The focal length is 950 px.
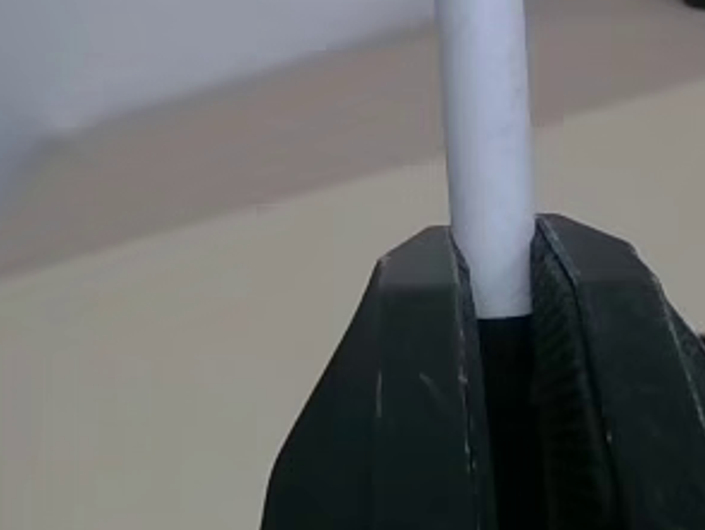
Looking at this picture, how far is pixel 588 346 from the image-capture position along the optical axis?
71 millimetres

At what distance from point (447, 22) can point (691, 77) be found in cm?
36.6

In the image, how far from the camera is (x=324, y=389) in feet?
0.240

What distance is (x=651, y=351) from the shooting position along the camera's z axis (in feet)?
0.229

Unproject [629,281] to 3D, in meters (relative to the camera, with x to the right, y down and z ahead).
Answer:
(0.023, 0.001, 0.078)

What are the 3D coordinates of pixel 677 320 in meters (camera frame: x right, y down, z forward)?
(0.026, 0.004, 0.075)

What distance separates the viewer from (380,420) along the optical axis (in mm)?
68

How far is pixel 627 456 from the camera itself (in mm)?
62

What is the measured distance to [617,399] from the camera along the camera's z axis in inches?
2.60

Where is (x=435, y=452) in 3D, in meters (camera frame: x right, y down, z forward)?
(0.006, 0.012, 0.065)

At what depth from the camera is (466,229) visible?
95 mm

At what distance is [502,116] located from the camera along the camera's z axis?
9.5 cm

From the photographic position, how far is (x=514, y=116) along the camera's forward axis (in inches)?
3.75
